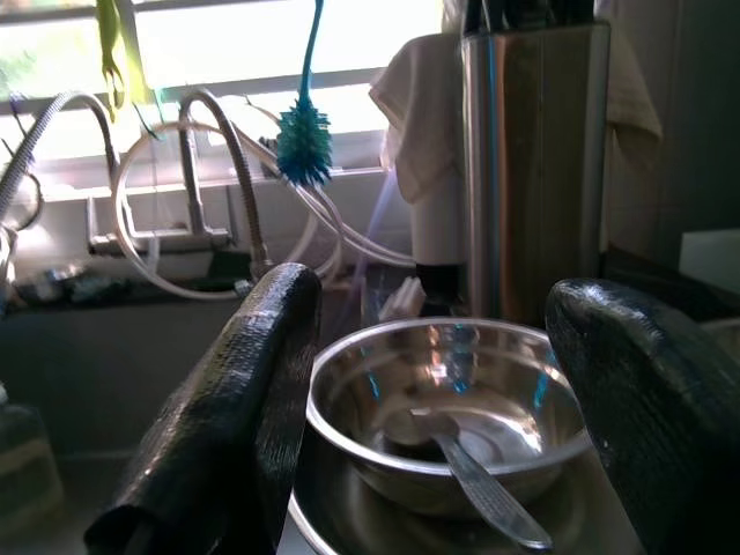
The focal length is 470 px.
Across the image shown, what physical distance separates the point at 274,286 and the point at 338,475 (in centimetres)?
16.2

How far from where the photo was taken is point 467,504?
0.592ft

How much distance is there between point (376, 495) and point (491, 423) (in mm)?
79

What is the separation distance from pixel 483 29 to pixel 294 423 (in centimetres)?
37.6

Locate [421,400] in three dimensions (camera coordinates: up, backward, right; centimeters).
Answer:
(-7.5, -26.4, 2.9)

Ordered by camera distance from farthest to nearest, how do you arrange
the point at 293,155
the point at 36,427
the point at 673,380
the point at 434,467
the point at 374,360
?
the point at 36,427 → the point at 293,155 → the point at 374,360 → the point at 434,467 → the point at 673,380

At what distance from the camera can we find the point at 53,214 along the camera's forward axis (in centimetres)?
61.3

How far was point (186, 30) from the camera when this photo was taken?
613 mm

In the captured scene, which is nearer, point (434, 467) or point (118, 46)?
point (434, 467)

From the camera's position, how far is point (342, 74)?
633 millimetres

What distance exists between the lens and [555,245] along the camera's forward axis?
38.2 cm

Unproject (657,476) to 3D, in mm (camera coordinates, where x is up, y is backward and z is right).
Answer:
(-29, -64, 40)

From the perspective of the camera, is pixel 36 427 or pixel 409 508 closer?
pixel 409 508

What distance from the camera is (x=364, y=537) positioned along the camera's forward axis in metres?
0.186

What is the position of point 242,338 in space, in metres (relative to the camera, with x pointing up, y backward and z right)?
(-0.010, -0.067, -0.019)

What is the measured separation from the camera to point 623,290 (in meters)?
0.082

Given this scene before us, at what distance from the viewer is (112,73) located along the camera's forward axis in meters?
0.585

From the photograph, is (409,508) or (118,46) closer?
(409,508)

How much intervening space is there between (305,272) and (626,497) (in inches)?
2.66

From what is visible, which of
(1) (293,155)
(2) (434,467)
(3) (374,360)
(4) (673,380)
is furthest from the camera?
(1) (293,155)

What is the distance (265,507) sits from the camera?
61 millimetres

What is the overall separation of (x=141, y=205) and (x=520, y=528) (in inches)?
23.41

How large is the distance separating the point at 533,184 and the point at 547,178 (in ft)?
0.038
